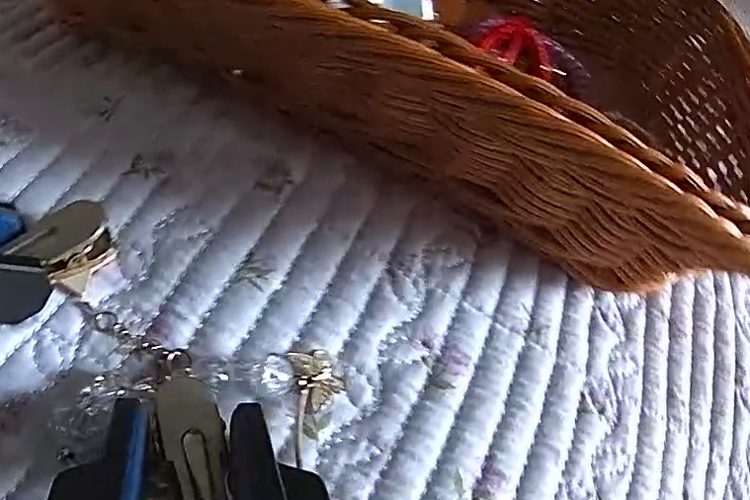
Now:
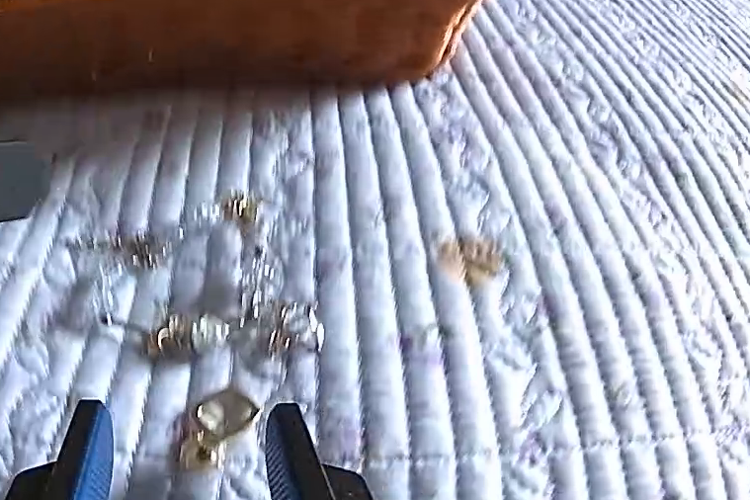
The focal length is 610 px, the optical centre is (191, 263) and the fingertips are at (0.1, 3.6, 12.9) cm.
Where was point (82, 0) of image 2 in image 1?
out of view
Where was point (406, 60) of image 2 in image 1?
[608, 271]
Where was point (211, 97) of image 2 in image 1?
[360, 180]
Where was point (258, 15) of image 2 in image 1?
[466, 132]
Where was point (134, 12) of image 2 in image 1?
[314, 47]
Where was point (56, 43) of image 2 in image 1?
[204, 26]
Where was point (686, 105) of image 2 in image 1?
out of view
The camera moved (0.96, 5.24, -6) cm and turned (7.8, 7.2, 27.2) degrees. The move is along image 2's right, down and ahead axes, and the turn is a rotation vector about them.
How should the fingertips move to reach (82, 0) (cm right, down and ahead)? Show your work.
Match in image 1: out of view, so can't triangulate
Estimated depth ~ 19.9 cm
Right of the camera ~ -3.9 cm
Down from the camera ~ -9.3 cm
Offset = (right, down, depth) - fingertips = (-3.9, -9.3, 19.9) - (0.1, 3.6, 12.9) = (-4.0, -12.9, 7.0) cm
Between the fingers? no
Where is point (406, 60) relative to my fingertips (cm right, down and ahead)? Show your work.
Match in image 1: (608, 271)
Lens distortion: noticeable, but triangulation still works here
With the camera's turn undone = (608, 271) rotated by (-7.8, -7.2, -27.2) degrees = (483, 188)
Parallax in y = 188 - 60 = 128 px
Pixels from centre = 188 - 263 = -75 px
Depth = (focal length * move down - pixels from centre * move ahead) / parallax = (610 * 5.24 - (-75) * (-6)) / 128 = (3196.4 - 450) / 128 = 2746.4 / 128 = 21.5 cm
Right of the camera ~ 8.3 cm
Down from the camera ~ -7.8 cm
Offset = (right, down, depth) - fingertips = (8.3, -7.8, 21.5) - (0.1, 3.6, 12.9) = (8.2, -11.4, 8.6) cm
Between the fingers? no
